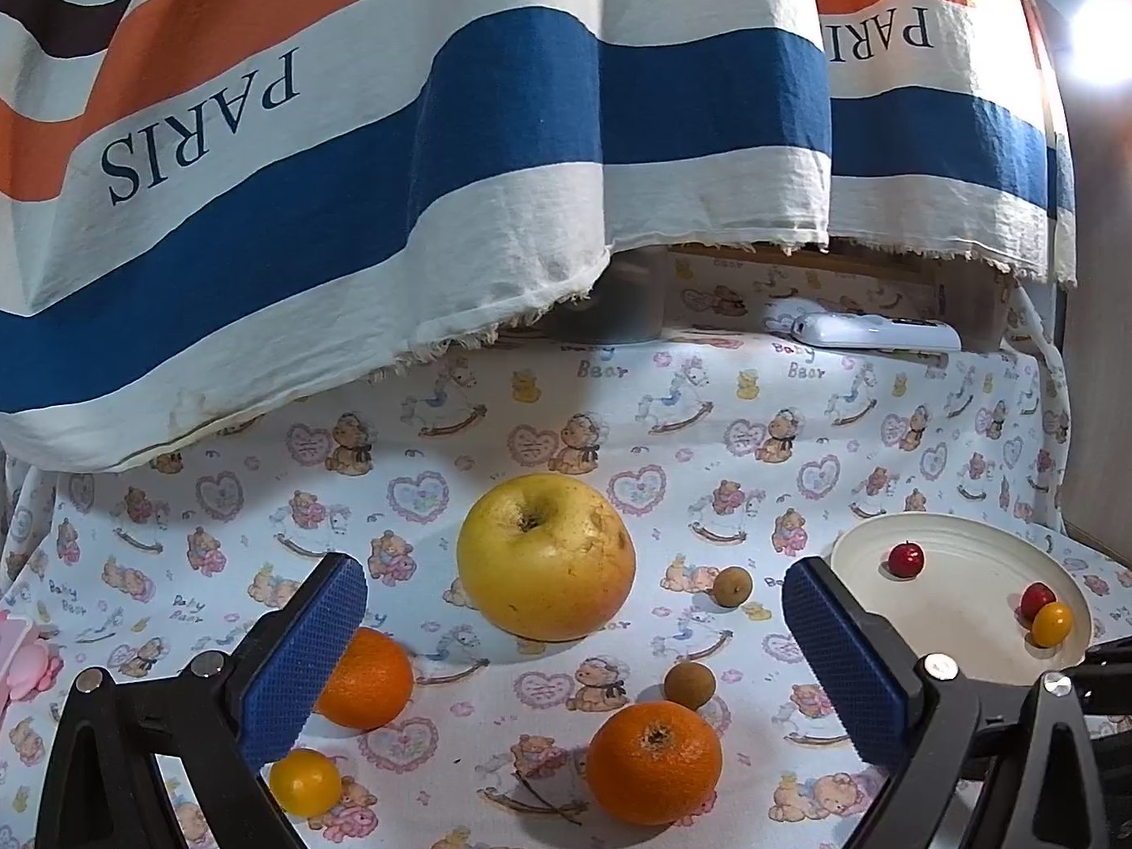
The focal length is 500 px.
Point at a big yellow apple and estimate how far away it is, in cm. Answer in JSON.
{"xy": [543, 547], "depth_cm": 21.7}
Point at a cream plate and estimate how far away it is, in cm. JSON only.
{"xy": [958, 609], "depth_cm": 22.1}
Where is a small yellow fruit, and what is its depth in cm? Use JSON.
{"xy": [687, 682], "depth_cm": 19.4}
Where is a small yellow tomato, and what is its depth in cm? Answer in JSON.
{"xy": [305, 778], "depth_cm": 12.6}
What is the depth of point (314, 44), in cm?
16.6
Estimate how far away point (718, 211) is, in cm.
21.4
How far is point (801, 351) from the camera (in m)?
0.288
